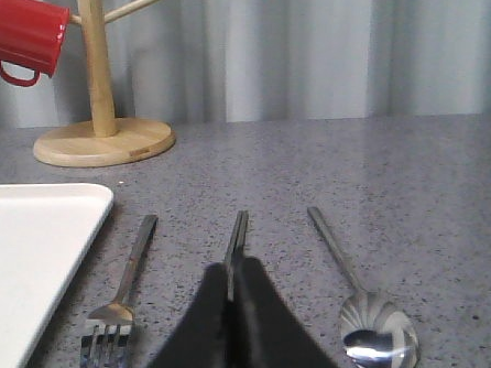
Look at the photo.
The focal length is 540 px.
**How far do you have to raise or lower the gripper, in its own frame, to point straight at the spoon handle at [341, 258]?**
0.112m down

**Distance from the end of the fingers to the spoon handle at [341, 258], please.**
0.240m

